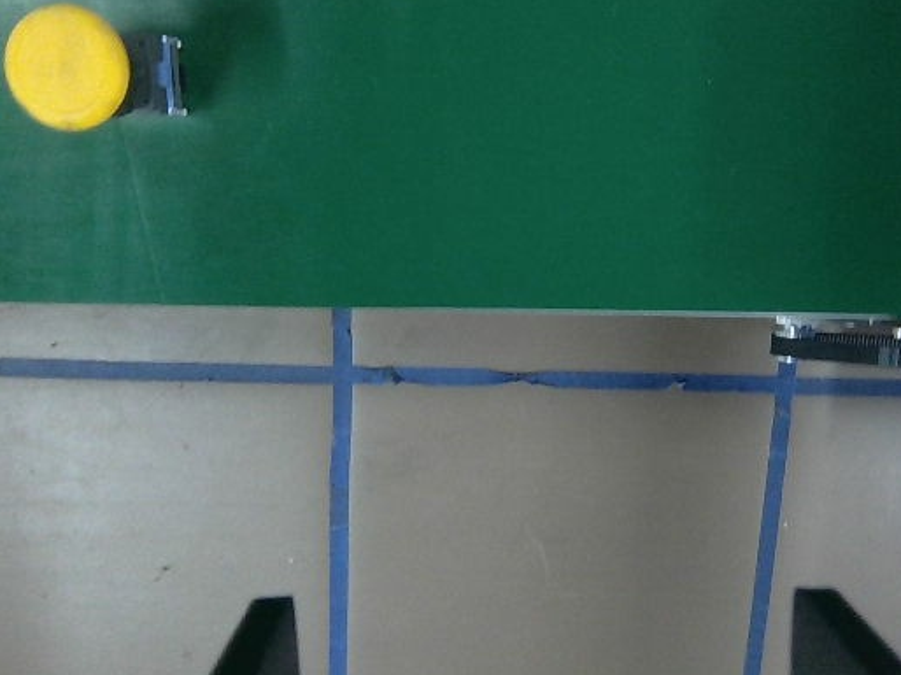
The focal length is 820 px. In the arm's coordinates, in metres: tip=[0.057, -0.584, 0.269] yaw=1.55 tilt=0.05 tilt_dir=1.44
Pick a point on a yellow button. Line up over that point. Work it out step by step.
Yellow button: at (67, 71)
Going straight down, the gripper lands at: (476, 364)
Gap right in the picture ≈ -0.151 m
Gap up in the picture ≈ 0.133 m
Picture right, in the arm's axes = (cos(yaw), sin(yaw)) = (cos(1.55), sin(1.55)) = (0.021, 1.000)
Picture up, in the arm's axes = (-sin(yaw), cos(yaw)) = (-1.000, 0.021)
Move = gap right · picture right + gap up · picture up = -0.151 · (0.021, 1.000) + 0.133 · (-1.000, 0.021) = (-0.136, -0.148) m
Target = tip + move = (0.057, -0.584) + (-0.136, -0.148) = (-0.079, -0.732) m
Distance to move = √((-0.136)² + (-0.148)²) = 0.201 m
Lined up before moving (within 0.02 m)? 0.201 ≥ 0.02, so no
